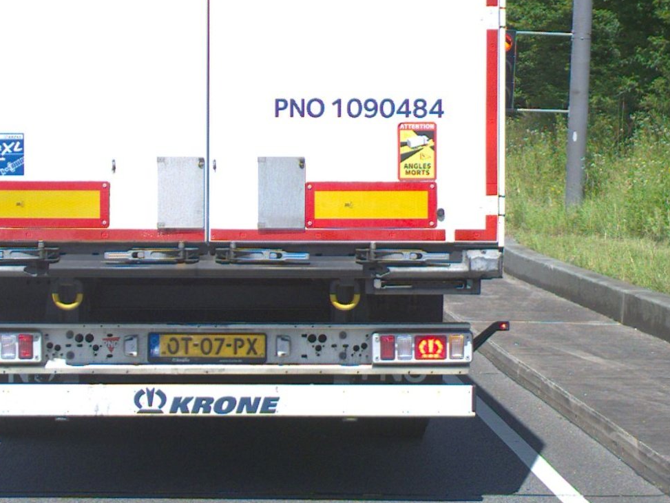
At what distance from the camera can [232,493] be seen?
10808mm

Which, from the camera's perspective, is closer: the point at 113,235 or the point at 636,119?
the point at 113,235

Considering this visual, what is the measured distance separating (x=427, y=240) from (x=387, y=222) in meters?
0.19

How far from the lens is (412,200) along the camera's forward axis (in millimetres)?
10056

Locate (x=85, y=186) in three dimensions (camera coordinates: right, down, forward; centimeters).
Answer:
(-110, -29, 1040)

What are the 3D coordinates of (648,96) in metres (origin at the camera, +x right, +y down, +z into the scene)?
(5.17, -2.53, 38.93)

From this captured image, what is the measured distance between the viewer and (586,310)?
22856mm

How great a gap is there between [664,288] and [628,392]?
7.05m

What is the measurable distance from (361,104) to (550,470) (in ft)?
8.34

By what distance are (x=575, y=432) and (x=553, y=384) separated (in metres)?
2.05

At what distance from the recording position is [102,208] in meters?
9.99

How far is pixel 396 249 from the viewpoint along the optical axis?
10.0 metres

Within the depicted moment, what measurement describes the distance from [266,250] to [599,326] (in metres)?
11.3

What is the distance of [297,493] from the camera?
35.2ft

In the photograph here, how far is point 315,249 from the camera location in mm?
10041

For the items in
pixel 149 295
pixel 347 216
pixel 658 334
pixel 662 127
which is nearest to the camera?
pixel 347 216

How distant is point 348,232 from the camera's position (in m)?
10.0

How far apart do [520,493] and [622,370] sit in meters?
5.45

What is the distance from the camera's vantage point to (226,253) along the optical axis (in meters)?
10.2

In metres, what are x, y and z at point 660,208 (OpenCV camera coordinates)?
(4.16, -0.55, 30.28)

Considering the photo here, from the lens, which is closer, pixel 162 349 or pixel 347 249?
pixel 347 249

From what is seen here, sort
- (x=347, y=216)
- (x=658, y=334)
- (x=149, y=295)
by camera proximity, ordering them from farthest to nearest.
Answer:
(x=658, y=334) → (x=149, y=295) → (x=347, y=216)
